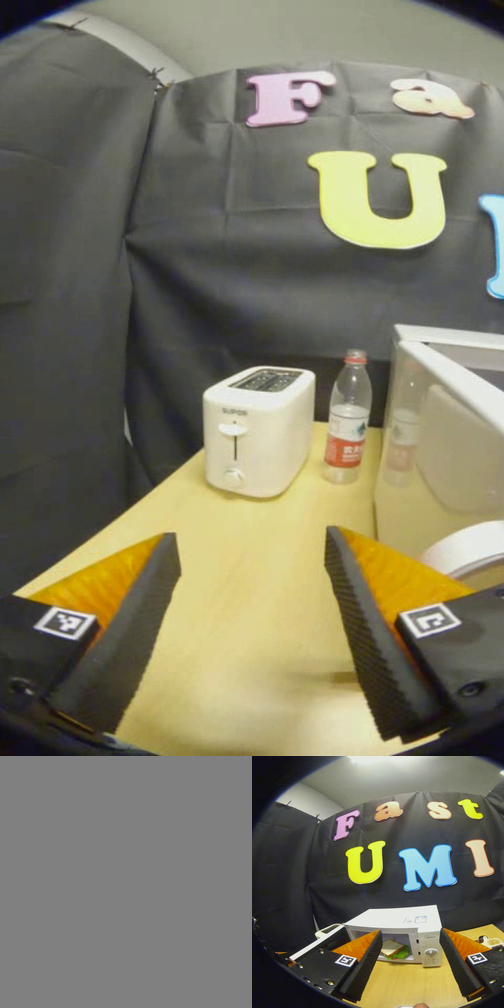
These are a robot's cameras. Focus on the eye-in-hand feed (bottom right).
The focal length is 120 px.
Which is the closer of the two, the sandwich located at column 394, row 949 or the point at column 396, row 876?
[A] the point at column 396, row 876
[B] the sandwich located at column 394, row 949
B
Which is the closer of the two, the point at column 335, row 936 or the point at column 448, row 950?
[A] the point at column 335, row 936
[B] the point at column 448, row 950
B
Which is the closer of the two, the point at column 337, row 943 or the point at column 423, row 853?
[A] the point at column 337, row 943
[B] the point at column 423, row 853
A
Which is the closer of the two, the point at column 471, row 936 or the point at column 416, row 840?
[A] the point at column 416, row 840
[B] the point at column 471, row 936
B
